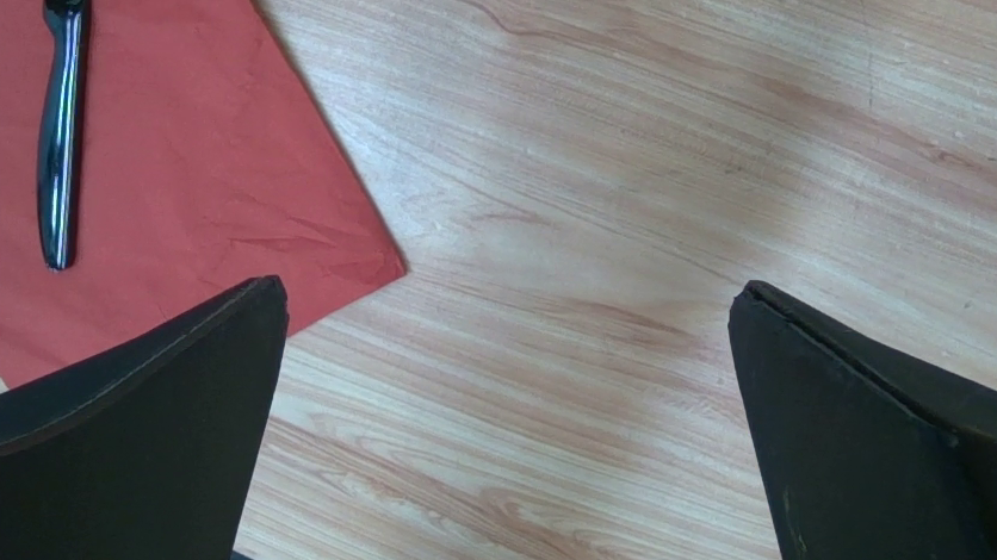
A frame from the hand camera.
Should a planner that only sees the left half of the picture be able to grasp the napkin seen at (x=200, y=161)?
yes
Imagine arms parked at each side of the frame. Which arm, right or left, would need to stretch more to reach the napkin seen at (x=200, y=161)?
right
